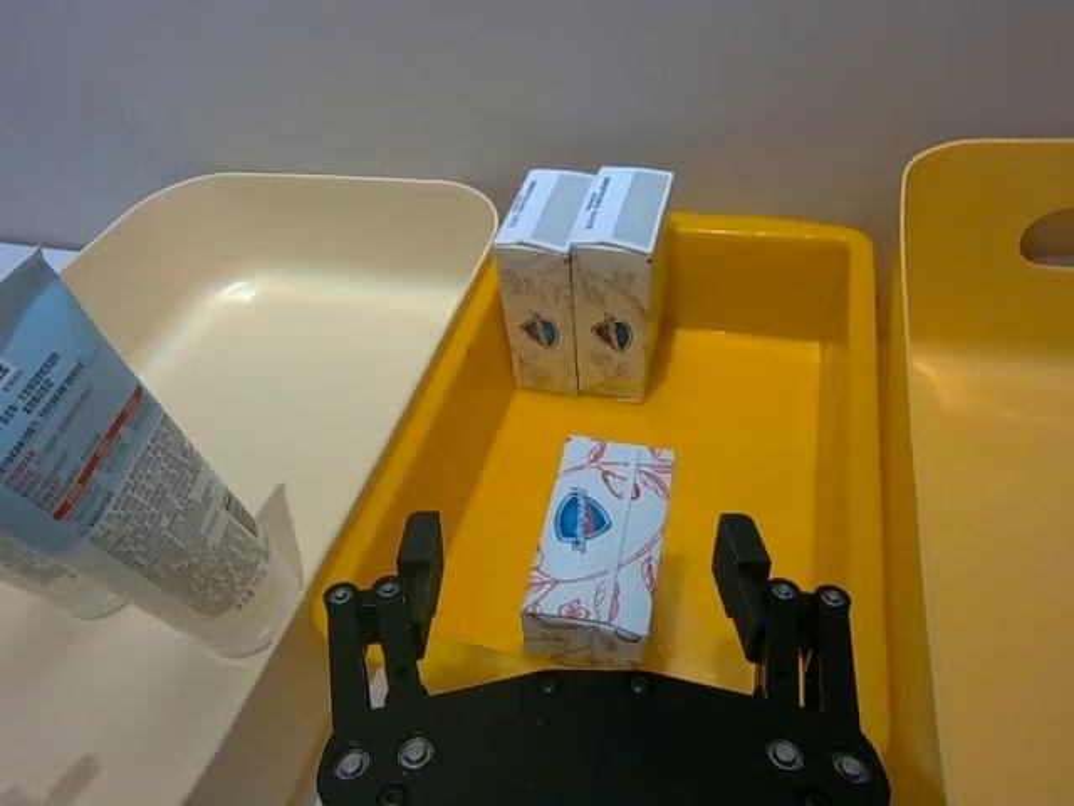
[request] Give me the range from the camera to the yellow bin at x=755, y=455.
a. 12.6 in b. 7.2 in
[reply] a
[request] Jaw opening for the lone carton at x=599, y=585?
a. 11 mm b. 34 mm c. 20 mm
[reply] b
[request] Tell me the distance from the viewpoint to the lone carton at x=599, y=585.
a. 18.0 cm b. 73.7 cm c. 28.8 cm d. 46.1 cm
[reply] a
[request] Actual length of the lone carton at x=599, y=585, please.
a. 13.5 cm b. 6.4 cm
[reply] b
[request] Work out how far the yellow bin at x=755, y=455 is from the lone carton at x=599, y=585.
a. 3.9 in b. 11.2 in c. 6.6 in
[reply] c
